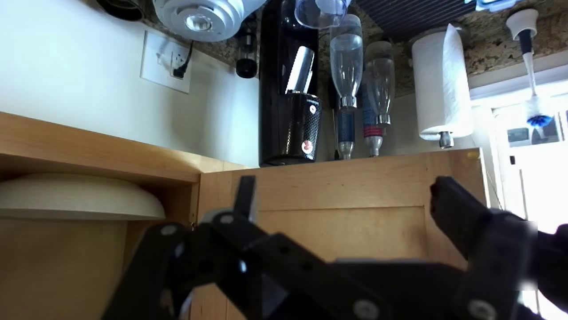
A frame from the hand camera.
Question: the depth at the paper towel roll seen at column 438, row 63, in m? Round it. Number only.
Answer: 0.91

